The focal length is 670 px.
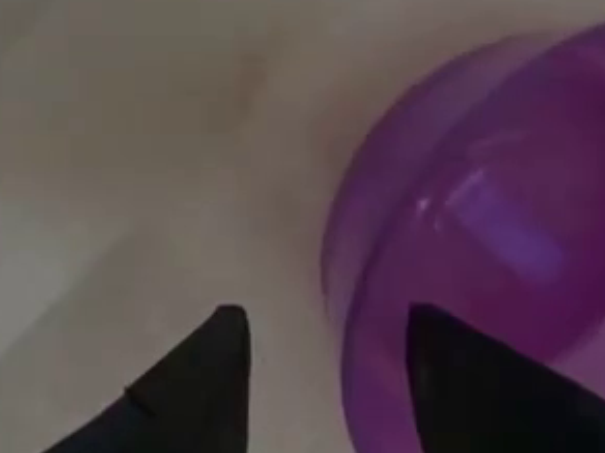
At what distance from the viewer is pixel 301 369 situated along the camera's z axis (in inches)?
7.06

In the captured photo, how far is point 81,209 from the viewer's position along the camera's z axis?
5.77 inches

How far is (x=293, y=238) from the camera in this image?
0.539 ft

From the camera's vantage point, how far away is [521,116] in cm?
16.3

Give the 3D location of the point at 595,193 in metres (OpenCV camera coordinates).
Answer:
(0.075, -0.009, 0.176)

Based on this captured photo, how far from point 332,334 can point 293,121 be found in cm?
5.9

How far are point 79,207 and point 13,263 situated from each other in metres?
0.020

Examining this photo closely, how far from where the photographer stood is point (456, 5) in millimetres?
155

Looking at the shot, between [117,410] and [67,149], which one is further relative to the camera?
[67,149]

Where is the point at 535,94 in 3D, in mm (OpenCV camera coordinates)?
(55, -32, 161)

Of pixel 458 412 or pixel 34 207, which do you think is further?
pixel 34 207

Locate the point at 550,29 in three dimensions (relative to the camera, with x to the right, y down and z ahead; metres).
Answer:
(0.060, -0.048, 0.163)

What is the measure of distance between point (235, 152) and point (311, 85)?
0.075 feet

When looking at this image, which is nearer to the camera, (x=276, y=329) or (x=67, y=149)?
(x=67, y=149)

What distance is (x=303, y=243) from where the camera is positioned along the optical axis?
166 millimetres

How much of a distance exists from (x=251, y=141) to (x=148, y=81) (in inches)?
1.05

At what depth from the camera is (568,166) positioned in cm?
17.1

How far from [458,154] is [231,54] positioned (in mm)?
60

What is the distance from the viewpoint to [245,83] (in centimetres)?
14.7

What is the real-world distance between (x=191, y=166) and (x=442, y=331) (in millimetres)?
77

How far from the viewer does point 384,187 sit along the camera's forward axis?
0.153 meters

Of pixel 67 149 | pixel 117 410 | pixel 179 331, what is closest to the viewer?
pixel 117 410

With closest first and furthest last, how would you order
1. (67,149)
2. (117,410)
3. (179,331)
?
(117,410) → (67,149) → (179,331)
